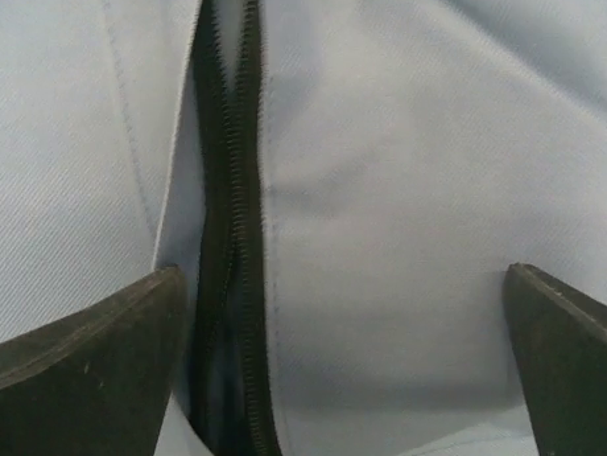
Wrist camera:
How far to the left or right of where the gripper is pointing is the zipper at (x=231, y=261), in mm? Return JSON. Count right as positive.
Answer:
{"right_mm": -29}
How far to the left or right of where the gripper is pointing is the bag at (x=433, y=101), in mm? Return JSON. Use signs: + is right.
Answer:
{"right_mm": 31}
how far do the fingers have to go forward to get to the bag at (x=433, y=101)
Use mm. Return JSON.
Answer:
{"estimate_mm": 45}
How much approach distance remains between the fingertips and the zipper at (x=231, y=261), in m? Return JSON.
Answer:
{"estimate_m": 0.015}
